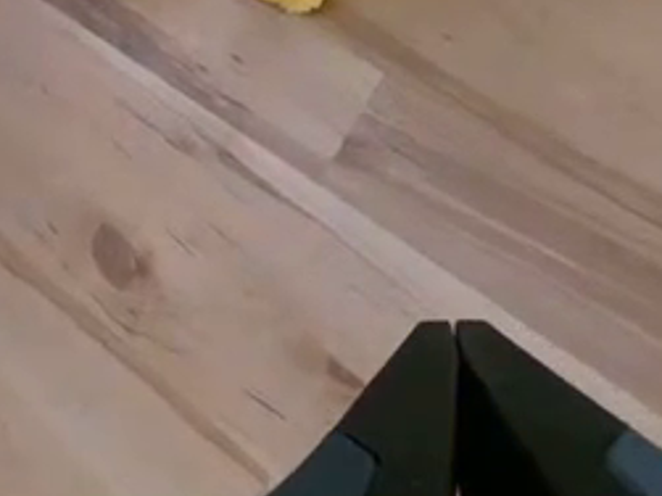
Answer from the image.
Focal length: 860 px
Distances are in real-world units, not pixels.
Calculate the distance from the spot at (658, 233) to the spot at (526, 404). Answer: About 17.5 cm.
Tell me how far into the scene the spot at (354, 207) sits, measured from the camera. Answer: About 28.3 cm.
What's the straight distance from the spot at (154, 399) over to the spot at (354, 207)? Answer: About 10.0 cm.
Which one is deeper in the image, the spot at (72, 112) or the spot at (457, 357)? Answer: The spot at (72, 112).
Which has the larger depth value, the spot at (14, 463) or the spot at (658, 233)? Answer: The spot at (14, 463).
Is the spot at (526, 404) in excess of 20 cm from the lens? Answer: No.
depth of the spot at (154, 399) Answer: About 30.8 cm.
